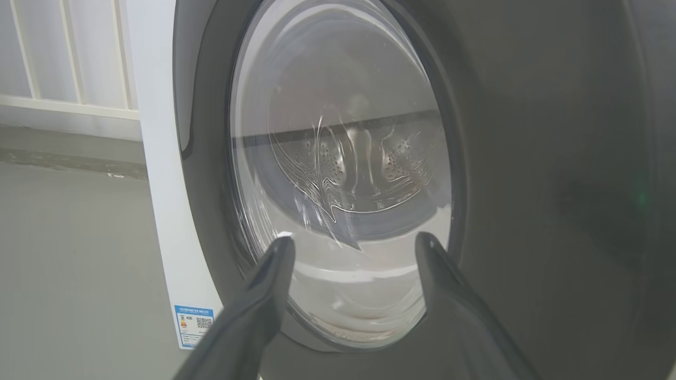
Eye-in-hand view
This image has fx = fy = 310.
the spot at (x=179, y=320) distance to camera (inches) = 22.7
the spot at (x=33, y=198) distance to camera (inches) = 43.9
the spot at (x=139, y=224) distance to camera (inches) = 41.0
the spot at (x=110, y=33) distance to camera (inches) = 49.6
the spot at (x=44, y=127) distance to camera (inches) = 58.3
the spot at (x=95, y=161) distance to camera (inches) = 53.0
